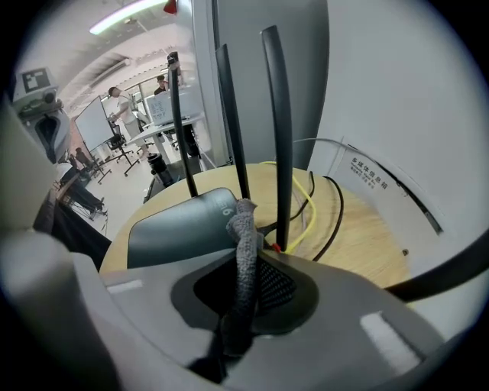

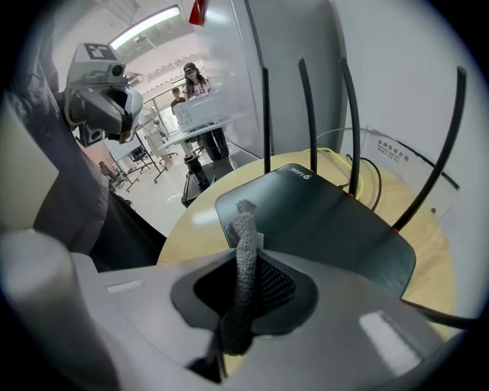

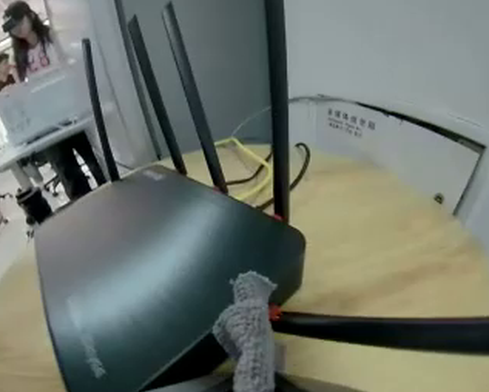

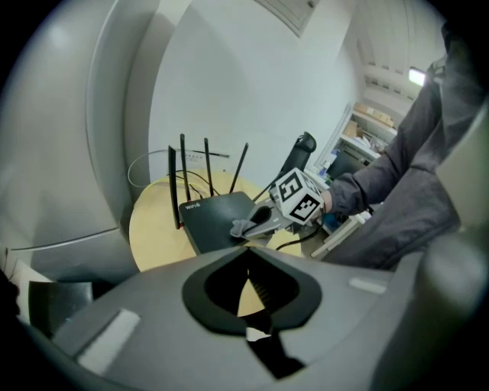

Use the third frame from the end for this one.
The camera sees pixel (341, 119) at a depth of 465 mm.
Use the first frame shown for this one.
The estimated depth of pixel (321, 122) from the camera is 282 mm.
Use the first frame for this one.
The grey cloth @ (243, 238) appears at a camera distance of 97 mm.
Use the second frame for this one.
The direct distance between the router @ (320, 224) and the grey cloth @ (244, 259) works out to 93 mm.
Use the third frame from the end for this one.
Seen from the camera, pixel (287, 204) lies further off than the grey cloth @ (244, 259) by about 62 mm.
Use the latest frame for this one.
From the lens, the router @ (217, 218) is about 310 mm away.
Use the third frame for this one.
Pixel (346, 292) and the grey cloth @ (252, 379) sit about 114 mm from each other.
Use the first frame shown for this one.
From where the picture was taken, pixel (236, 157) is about 134 mm away.
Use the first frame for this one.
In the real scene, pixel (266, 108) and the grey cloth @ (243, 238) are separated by 399 mm, point to point.
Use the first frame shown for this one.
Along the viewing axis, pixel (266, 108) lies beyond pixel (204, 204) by 166 mm.
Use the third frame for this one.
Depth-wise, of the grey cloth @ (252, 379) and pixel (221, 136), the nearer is the grey cloth @ (252, 379).
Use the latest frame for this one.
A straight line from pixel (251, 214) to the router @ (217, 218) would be 93 mm long.
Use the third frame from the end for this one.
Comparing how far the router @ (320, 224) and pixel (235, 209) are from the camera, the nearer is the router @ (320, 224).
